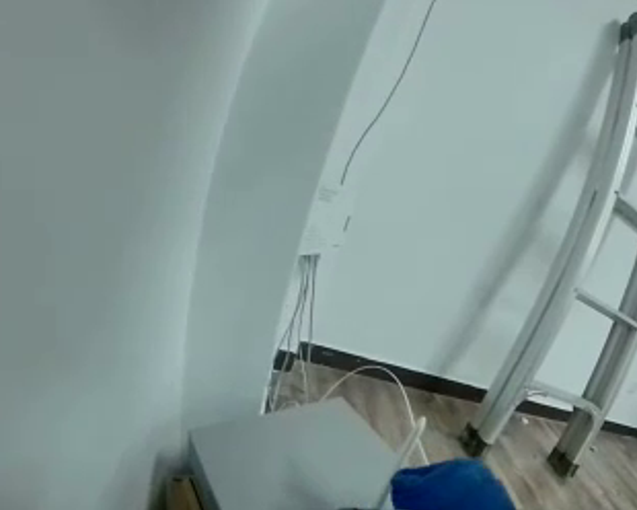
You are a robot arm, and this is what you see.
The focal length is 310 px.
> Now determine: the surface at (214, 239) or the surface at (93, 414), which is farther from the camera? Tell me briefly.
The surface at (214, 239) is farther.
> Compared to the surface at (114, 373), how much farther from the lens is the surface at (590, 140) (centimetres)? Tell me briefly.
Estimated 77.8 cm.
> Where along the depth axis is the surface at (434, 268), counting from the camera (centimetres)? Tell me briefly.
I'd say 111.6 cm.
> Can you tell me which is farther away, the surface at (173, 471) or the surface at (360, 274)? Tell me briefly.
the surface at (360, 274)
